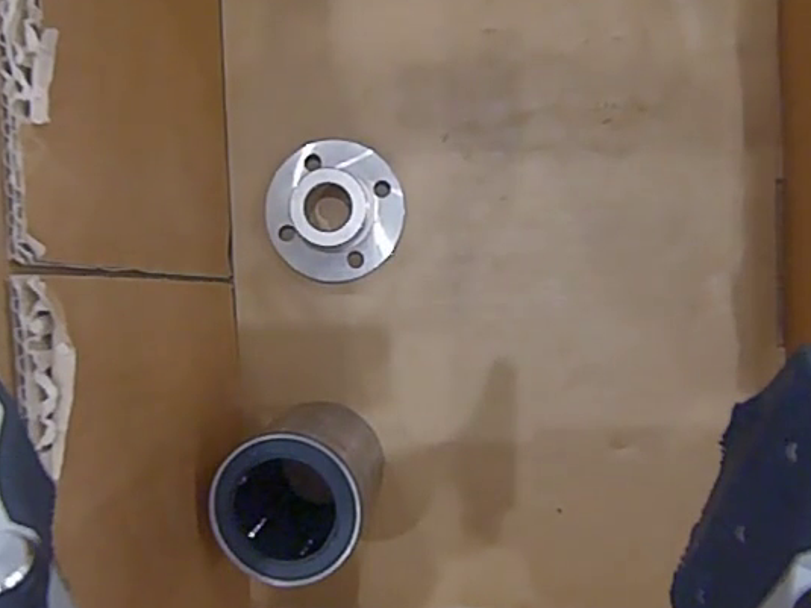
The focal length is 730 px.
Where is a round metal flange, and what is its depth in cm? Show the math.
Pixel: (331, 197)
Edge pixels: (334, 140), (334, 282)
Size in pixels = 282 - 140 = 142 px
Actual size: about 5.6 cm
Depth = focal length * actual size / size in pixels = 730 * 5.6 / 142 = 28.8 cm
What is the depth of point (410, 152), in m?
0.288
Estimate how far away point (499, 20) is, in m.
0.280
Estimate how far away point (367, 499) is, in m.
0.254
